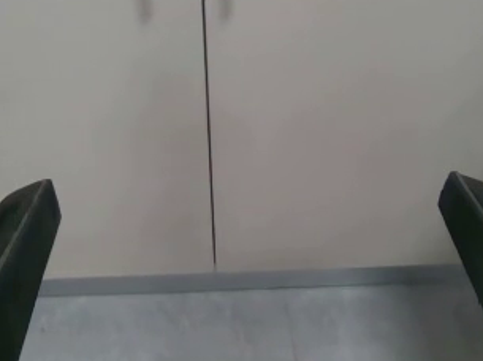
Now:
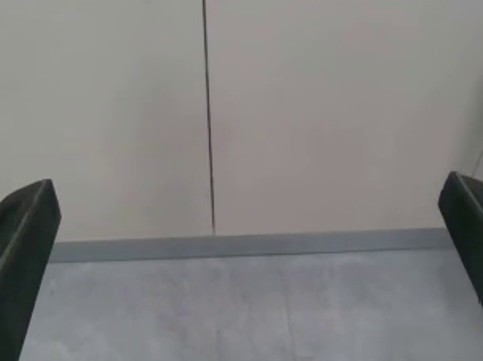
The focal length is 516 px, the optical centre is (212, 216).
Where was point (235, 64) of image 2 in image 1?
[239, 96]
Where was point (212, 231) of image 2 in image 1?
[214, 267]
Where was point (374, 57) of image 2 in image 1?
[392, 89]
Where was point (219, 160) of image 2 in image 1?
[221, 196]
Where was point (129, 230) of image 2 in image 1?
[124, 267]
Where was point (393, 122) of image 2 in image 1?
[411, 157]
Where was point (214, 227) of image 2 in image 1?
[215, 261]
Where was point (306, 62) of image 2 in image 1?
[317, 94]
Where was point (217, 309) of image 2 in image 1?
[219, 350]
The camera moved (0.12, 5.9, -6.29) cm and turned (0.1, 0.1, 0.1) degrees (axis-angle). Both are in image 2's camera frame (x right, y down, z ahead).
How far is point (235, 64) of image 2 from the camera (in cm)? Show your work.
In image 1: (239, 96)
Lens distortion: small
Corrected for the turn = (239, 96) rotated by (-0.1, -0.1, -0.1) degrees = (238, 97)
Shift in y = 97 - 64 = 33 px
Pixels from centre = 97 - 216 = -119 px
Depth = (focal length × move down - pixels from centre × move ahead) / shift = (516 × 5.9 - (-119) × (-6.29)) / 33 = (3044.4 - 748.51) / 33 = 2295.89 / 33 = 69.6 cm
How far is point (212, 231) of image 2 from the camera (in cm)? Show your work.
In image 1: (214, 267)
Lens distortion: small
Corrected for the turn = (214, 267) rotated by (-0.1, -0.1, -0.1) degrees = (213, 268)
Shift in y = 268 - 231 = 37 px
Pixels from centre = 268 - 216 = 52 px
Depth = (focal length × move down - pixels from centre × move ahead) / shift = (516 × 5.9 - 52 × (-6.29)) / 37 = (3044.4 - (-327.08)) / 37 = 3371.48 / 37 = 91.1 cm
